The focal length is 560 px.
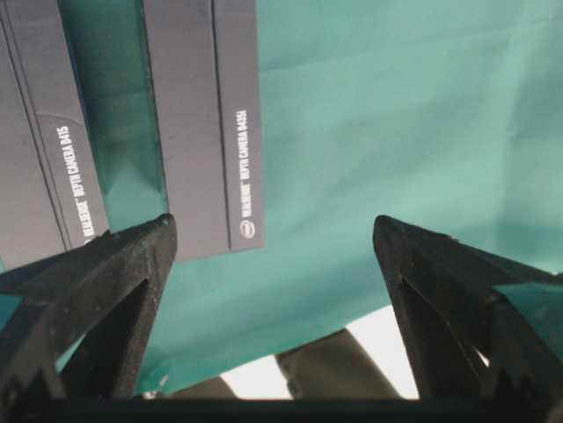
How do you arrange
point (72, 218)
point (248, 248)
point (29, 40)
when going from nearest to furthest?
point (29, 40) → point (72, 218) → point (248, 248)

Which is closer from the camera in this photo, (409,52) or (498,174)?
(409,52)

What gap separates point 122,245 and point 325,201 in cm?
31.5

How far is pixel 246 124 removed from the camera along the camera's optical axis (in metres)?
0.29

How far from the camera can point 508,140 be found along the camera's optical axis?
46.4 centimetres

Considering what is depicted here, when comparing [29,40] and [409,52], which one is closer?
[29,40]

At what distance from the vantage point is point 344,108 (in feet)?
1.33

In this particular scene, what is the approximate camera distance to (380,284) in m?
0.49

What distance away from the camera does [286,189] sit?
1.377ft

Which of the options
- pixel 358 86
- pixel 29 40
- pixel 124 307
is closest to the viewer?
pixel 124 307

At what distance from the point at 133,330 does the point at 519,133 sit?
0.42 metres

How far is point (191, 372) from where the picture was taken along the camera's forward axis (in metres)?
0.45

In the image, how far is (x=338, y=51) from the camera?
383 millimetres

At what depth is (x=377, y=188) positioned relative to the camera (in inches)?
17.53

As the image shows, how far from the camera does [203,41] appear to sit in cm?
26.4

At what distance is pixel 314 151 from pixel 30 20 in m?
0.22

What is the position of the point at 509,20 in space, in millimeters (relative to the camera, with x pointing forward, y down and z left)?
(415, -139, -176)

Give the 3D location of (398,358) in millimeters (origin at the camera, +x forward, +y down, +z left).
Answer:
(540, 145, -120)

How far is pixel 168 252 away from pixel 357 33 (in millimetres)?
275

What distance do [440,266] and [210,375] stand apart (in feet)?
1.23

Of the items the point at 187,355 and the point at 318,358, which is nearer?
the point at 187,355

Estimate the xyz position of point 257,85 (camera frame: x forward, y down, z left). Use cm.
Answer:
(28.2, -6.1, 0.8)

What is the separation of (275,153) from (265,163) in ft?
0.03
